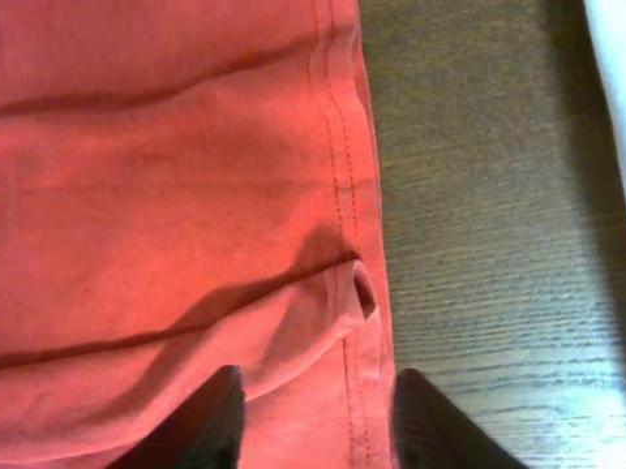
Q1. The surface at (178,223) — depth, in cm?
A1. 16.8

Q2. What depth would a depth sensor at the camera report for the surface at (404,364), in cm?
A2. 16.8

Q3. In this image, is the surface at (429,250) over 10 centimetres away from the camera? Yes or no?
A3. yes

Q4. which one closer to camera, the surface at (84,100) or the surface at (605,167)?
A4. surface at (605,167)

